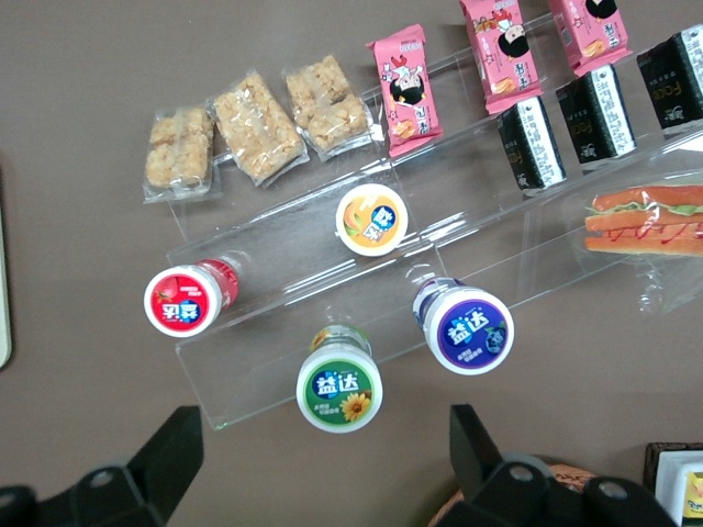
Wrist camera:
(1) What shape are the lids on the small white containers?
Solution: The lids are round.
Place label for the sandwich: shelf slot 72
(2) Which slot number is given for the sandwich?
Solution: Shelf slot 72
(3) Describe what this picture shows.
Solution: A clear tiered display stand holds packaged snacks and small round-lidded containers on a brownish-grey surface, with dark gripper fingers at the bottom edge.
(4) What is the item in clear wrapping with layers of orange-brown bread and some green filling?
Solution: It looks like a wrapped sandwich.
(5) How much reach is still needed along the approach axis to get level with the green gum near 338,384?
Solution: The green gum near 338,384: 10.8 centimeters.
